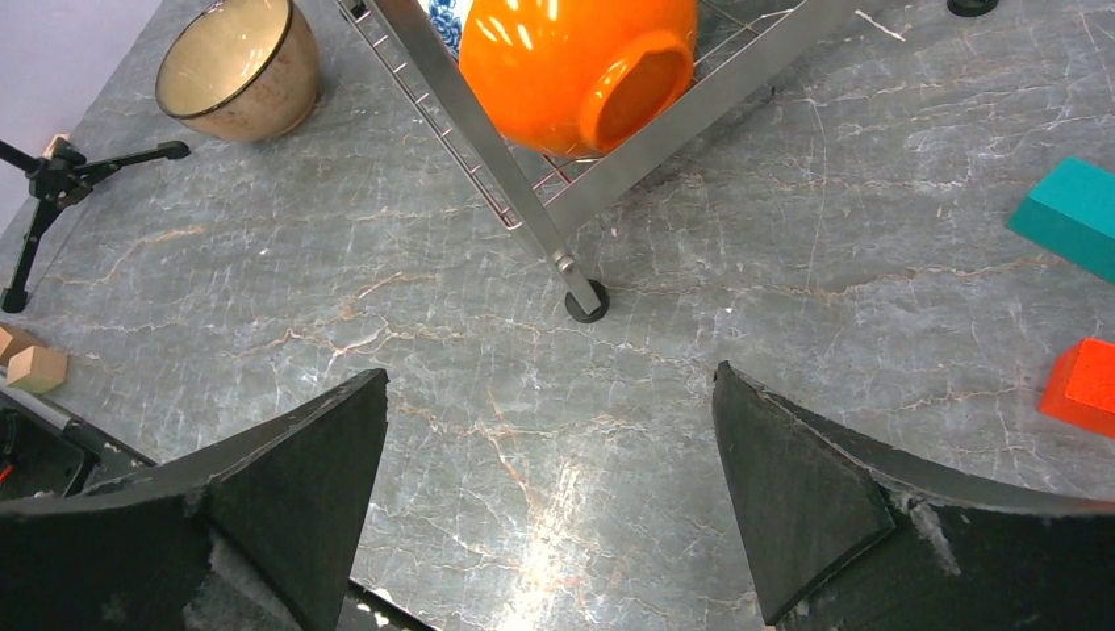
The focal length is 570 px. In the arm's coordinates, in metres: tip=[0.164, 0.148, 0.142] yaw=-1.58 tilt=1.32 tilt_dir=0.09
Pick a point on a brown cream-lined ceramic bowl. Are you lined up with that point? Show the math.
Brown cream-lined ceramic bowl: at (260, 79)
Where the gripper would land, going straight down: (651, 463)
Gap right in the image ~ -0.243 m
Gap up in the image ~ 0.267 m
Image right, in the arm's axes = (cos(yaw), sin(yaw)) = (cos(-1.58), sin(-1.58)) = (-0.009, -1.000)
Image up, in the arm's axes = (-sin(yaw), cos(yaw)) = (1.000, -0.009)
Move = gap right * image right + gap up * image up = -0.243 * (-0.009, -1.000) + 0.267 * (1.000, -0.009) = (0.269, 0.241) m
Goal = tip + move = (0.164, 0.148) + (0.269, 0.241) = (0.433, 0.389) m
Distance to move = sqrt(0.269**2 + 0.241**2) = 0.361 m
Lined up (within 0.02 m)? 0.361 >= 0.02, so no
